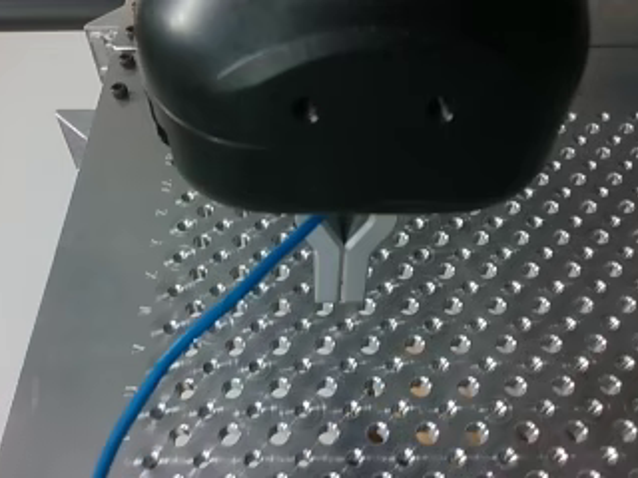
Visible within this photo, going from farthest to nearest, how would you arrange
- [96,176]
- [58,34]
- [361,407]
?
[58,34], [96,176], [361,407]

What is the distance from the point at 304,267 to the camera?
0.967 feet

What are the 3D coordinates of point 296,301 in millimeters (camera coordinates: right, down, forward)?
(-11, 29, 283)

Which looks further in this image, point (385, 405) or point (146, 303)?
point (146, 303)

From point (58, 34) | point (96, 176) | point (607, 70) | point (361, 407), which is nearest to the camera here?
point (361, 407)

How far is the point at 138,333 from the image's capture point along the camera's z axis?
27.0cm

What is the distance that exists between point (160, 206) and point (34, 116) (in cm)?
16.1

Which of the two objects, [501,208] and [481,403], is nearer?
[481,403]

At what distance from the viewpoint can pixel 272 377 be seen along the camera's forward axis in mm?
259

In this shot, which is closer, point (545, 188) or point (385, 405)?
point (385, 405)

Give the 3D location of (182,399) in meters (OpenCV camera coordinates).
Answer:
(-0.057, 0.068, 0.251)

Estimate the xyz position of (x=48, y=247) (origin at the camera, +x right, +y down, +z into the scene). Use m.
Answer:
(-0.152, 0.005, 0.337)

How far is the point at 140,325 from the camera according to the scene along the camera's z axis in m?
0.273

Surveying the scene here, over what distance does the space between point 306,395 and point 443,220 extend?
12.0 centimetres

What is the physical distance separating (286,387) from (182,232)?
0.101 metres

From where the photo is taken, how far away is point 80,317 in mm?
274

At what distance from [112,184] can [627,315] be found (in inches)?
10.43

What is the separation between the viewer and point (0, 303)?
315mm

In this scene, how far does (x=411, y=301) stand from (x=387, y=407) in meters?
0.055

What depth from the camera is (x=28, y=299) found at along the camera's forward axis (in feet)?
1.037

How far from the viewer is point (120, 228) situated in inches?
12.12

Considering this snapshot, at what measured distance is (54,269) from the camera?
0.291 metres

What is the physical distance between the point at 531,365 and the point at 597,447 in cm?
4.0
